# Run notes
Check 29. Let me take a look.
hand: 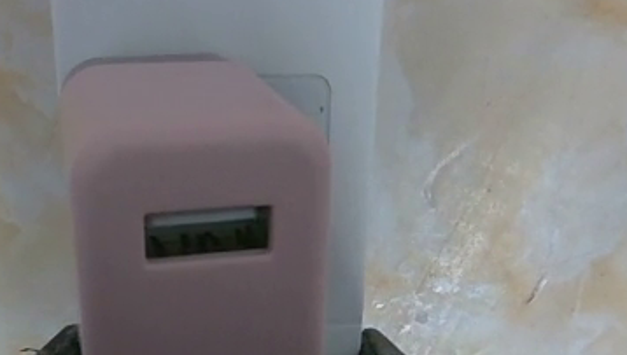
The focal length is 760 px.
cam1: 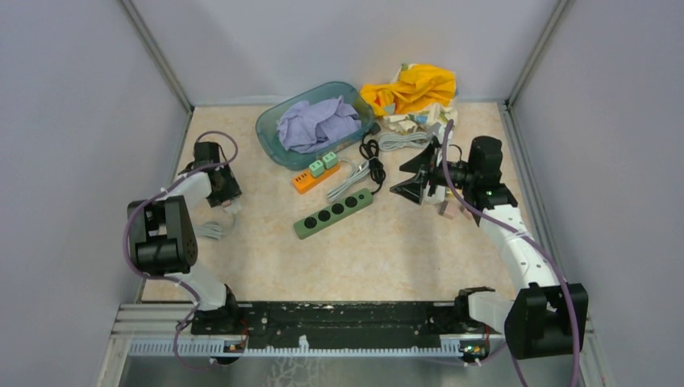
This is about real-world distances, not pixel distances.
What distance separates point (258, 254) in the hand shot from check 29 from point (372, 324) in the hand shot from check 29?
0.092 m
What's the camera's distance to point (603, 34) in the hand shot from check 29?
0.155 m
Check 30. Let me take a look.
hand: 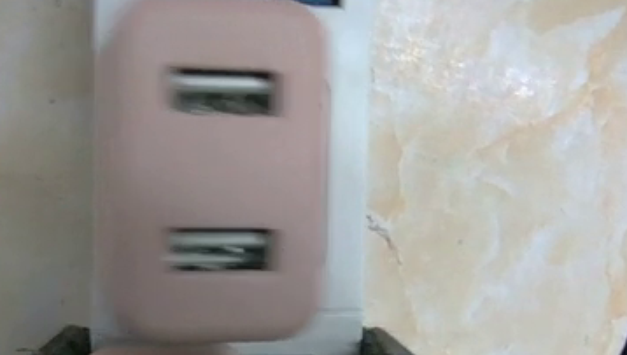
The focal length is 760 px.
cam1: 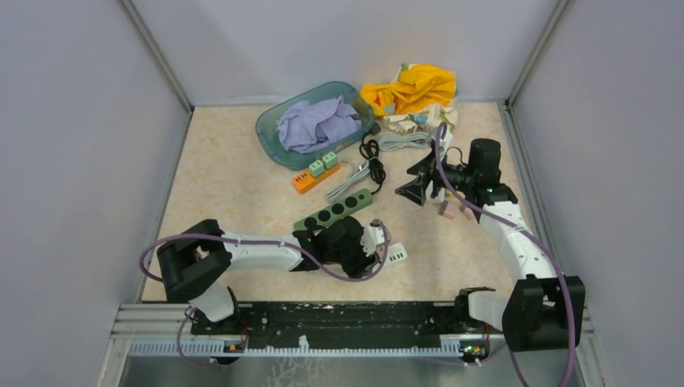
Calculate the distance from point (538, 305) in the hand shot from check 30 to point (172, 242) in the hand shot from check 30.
0.116 m
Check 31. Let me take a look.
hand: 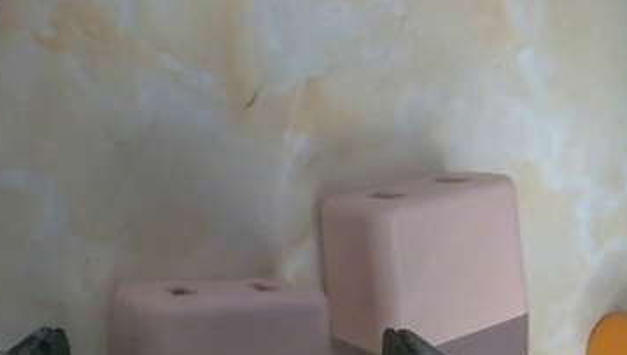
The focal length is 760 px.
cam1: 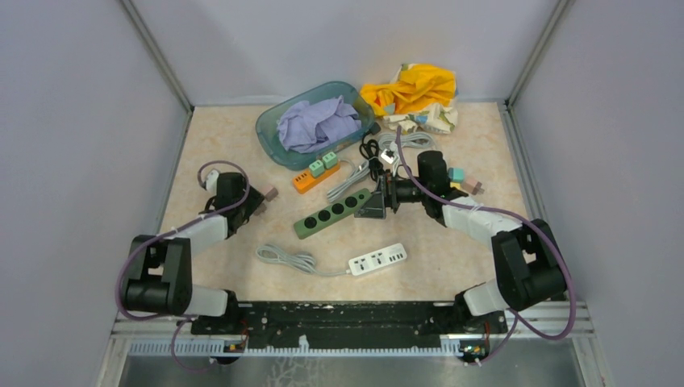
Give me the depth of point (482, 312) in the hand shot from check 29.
0.168 m
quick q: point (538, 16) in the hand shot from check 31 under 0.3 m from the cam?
Yes
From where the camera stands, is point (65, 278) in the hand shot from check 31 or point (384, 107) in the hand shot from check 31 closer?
Point (65, 278) in the hand shot from check 31
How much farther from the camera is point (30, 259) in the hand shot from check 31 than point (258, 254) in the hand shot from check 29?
0.065 m
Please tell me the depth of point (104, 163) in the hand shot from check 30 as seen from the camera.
0.090 m
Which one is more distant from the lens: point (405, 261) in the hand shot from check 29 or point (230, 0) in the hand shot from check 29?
Point (405, 261) in the hand shot from check 29
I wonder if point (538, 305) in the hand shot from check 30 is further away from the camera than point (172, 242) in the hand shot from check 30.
Yes
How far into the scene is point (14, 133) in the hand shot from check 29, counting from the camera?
0.143 m
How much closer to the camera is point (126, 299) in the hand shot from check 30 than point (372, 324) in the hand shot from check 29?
0.078 m
